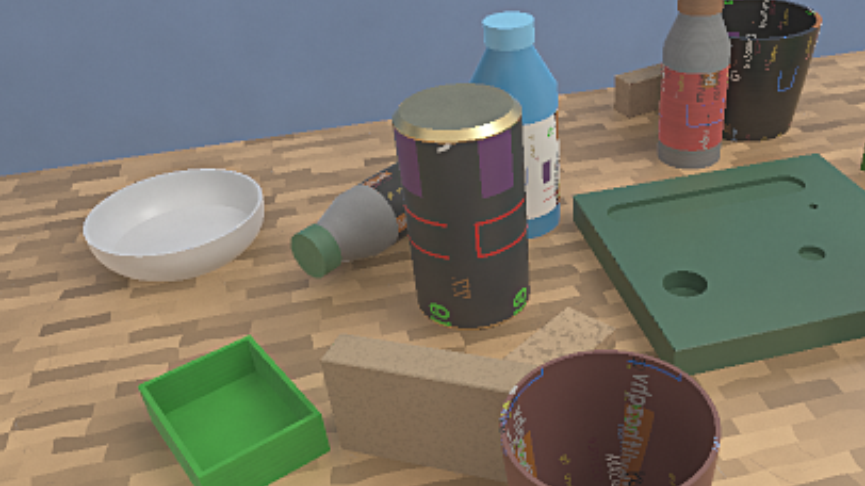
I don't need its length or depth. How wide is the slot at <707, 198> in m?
Around 0.02 m.
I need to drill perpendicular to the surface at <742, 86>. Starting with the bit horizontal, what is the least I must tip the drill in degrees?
Around 7 degrees.
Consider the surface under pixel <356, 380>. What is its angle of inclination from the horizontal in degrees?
Around 90 degrees.
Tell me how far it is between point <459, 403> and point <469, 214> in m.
Around 0.11 m.
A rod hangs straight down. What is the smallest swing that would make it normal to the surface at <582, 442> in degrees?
Around 79 degrees.
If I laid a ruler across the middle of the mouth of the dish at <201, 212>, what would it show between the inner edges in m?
Around 0.11 m.
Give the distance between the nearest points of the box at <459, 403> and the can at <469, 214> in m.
Around 0.08 m.
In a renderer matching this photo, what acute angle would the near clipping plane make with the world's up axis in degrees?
Around 32 degrees.
